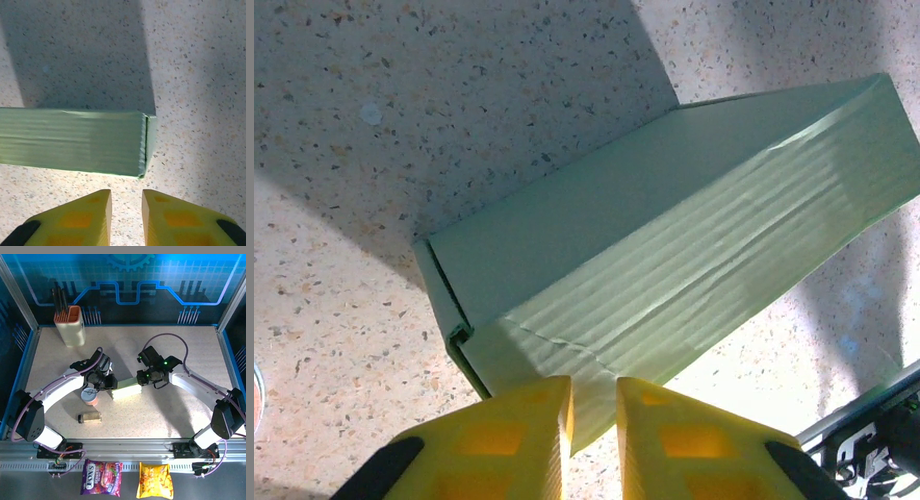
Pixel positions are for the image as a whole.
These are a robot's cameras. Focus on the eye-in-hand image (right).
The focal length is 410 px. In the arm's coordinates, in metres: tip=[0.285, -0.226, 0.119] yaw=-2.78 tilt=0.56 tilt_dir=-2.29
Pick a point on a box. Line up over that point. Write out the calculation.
Box: at (671, 240)
Spot straight below the gripper: (587, 393)
Error right in the image ≈ 0.025 m
Error up in the image ≈ 0.034 m
Image right, in the arm's axes = (cos(yaw), sin(yaw)) = (cos(-2.78), sin(-2.78)) = (-0.935, -0.354)
Image up, in the arm's axes = (-sin(yaw), cos(yaw)) = (0.354, -0.935)
Move = error right × image right + error up × image up = 0.025 × (-0.935, -0.354) + 0.034 × (0.354, -0.935) = (-0.011, -0.041) m
Target = tip + move = (0.285, -0.226) + (-0.011, -0.041) = (0.274, -0.267) m
Distance to move = √((-0.011)² + (-0.041)²) = 0.042 m
Lined up already (within 0.02 m)? 0.042 ≥ 0.02, so no
